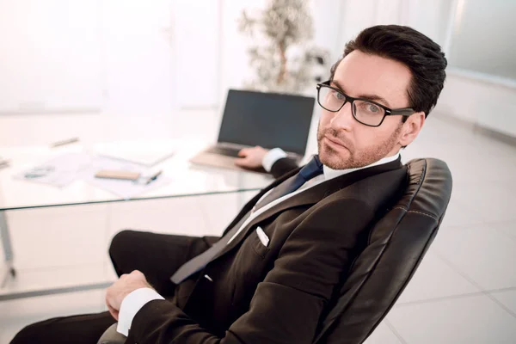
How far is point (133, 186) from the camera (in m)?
1.731
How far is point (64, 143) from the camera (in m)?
2.143
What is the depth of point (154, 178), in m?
1.763
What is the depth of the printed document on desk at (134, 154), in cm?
206.4
